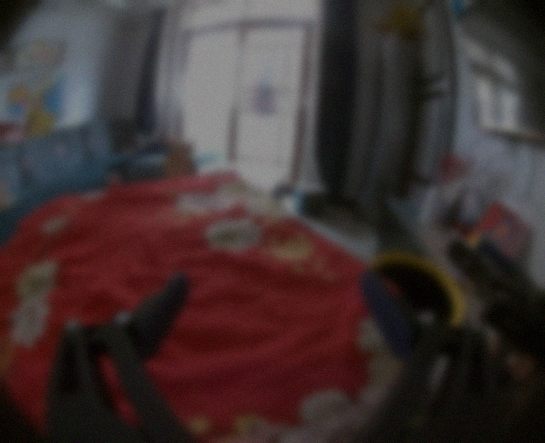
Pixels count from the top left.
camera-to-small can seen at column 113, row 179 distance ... 668 millimeters
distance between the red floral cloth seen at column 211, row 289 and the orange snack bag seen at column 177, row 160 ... 898 millimeters
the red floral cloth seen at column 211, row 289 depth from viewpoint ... 255 millimeters
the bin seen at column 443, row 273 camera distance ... 397 millimeters
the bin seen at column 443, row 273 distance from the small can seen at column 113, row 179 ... 1165 millimeters
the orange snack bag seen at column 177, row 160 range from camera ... 962 millimeters
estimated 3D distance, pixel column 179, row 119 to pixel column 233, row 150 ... 897 millimeters
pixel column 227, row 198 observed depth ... 551 millimeters
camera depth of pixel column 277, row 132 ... 2318 millimeters
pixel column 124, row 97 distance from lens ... 2200 millimeters
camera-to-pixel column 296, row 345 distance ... 188 millimeters
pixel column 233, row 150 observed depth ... 2421 millimeters
